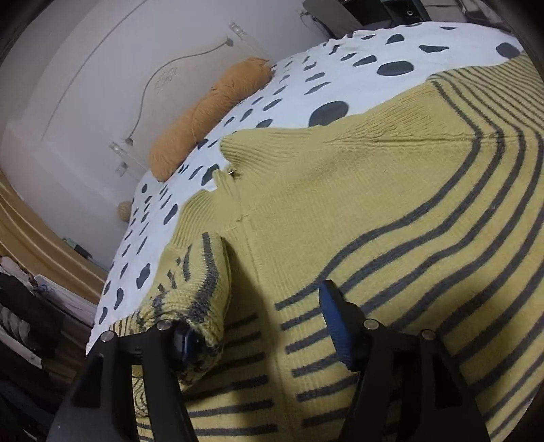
What's the camera depth reading for the yellow sweater seen at x=357, y=211? I need it in cm. Tell me briefly.
Answer: Somewhere near 11.5 centimeters.
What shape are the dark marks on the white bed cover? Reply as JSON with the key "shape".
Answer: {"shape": "oval"}
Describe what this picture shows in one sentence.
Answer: A gripper's dark fingers are at a yellow garment with dark stripes, which is spread on a bed with a white cover with black spots, with an orange-brown cushion further back.
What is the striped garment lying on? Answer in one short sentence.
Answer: The striped garment is lying on a bed.
Compute the depth of the spot at pixel x=317, y=277 in camera coordinates. I need it in cm. Tell me briefly.
Answer: Around 11.2 centimeters.
The yellow sweater seen at x=357, y=211 from the spot at pixel x=220, y=134, distance? I need it in cm. Tell me briefly.
Answer: 67.1 centimeters or so.
